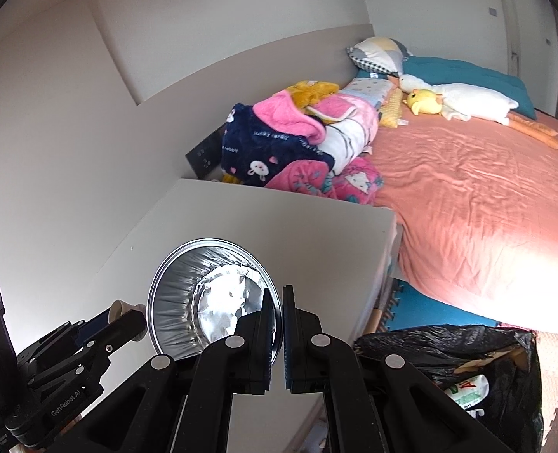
Next: the spot at pixel <284, 312> or the spot at pixel <202, 174>, which is closer to the camera?
Answer:
The spot at pixel <284, 312>
The spot at pixel <437, 291>: less than 40 centimetres from camera?
Answer:
Nope
Find the distance between the spot at pixel <387, 405> and the camera. Answer in cm.
Answer:
About 5.1 centimetres
depth of the spot at pixel <219, 180>
Answer in cm.
Answer:
About 66.5 centimetres
